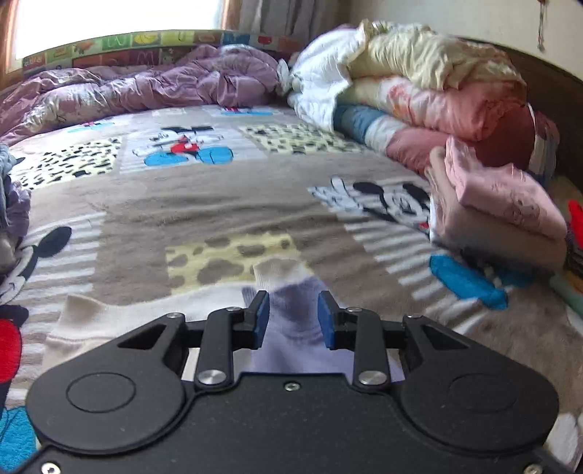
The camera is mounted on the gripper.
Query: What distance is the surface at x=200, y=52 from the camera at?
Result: Roughly 44.1 inches
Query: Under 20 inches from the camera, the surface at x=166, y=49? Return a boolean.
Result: False
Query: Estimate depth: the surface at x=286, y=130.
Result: Roughly 29.9 inches
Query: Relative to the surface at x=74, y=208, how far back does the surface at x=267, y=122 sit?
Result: Roughly 21.1 inches
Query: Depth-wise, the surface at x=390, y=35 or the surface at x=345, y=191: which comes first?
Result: The surface at x=345, y=191
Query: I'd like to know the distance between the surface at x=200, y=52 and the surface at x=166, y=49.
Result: Roughly 8.1 inches
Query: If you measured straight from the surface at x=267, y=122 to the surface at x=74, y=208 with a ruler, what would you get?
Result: Roughly 26.4 inches
